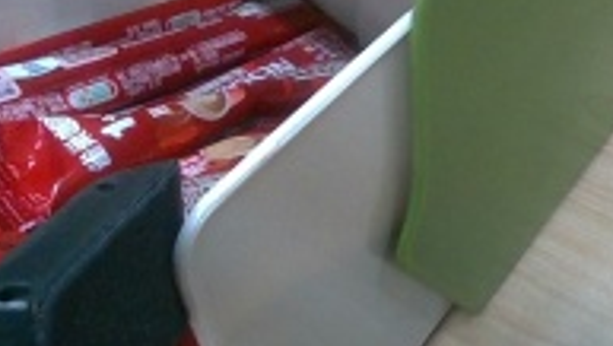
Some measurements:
What's the as-the-crow-flies distance from the spot at pixel (281, 20) to the spot at pixel (347, 1)? Measure in mm.
Answer:
About 24 millimetres, straight-line.
Pick the farther one: the spot at pixel (420, 325) or the spot at pixel (389, 49).
Answer:
The spot at pixel (420, 325), by depth.
Which of the spot at pixel (281, 20) or the spot at pixel (497, 176) is the shorter distance from the camera?
Answer:
That would be the spot at pixel (497, 176).
Depth of the spot at pixel (306, 204) from the viewer? Measure in mm.
Answer:
Maybe 110 millimetres.
Does the spot at pixel (551, 306) lie beyond 150 millimetres of the camera? (yes/no)
Answer:
Yes
Checking: how far is the spot at pixel (347, 1) from my camera right now? Measure in mm.
Answer:
It's roughly 230 millimetres from the lens.
